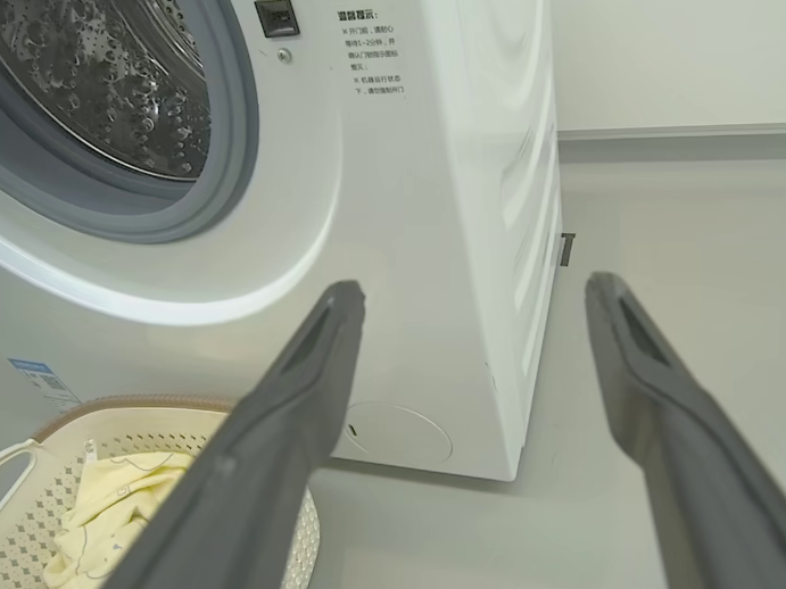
breadth of the printed notice at pixel (369, 33): 3.1 cm
longest side of the printed notice at pixel (369, 33): 4.5 cm
